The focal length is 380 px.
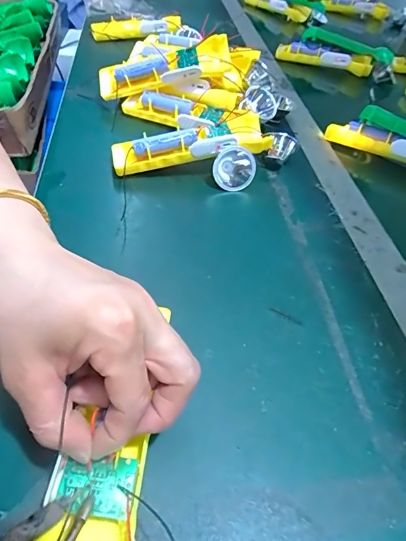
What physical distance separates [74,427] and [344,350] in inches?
7.76

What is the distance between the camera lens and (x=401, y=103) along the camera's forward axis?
2.065ft

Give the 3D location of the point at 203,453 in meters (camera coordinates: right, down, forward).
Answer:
(0.000, 0.106, 0.232)

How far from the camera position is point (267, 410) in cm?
25.5

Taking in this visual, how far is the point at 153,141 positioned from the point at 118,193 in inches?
2.50

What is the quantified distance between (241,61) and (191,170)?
0.172 m

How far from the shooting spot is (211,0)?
0.864 meters

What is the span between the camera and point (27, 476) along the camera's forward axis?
212 mm

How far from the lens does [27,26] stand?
0.648 meters

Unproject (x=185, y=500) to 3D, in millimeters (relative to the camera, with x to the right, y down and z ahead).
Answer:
(-10, 123, 216)

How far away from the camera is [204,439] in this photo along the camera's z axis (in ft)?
0.777

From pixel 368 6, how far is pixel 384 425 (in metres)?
1.046

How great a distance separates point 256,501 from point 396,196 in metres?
0.414

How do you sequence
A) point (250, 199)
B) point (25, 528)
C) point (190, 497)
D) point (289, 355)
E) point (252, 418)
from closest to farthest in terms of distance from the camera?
point (25, 528), point (190, 497), point (252, 418), point (289, 355), point (250, 199)

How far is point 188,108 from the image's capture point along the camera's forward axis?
0.434 m

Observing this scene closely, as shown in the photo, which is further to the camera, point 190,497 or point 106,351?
point 190,497

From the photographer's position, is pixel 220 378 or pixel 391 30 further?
pixel 391 30

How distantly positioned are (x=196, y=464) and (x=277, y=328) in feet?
0.370

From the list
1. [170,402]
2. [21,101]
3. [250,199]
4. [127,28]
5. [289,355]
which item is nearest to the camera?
[170,402]

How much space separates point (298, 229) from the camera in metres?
0.371

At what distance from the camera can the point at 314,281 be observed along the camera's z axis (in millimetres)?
330

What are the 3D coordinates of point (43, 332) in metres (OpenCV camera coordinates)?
(-0.070, 0.027, 0.166)

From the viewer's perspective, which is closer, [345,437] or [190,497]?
[190,497]
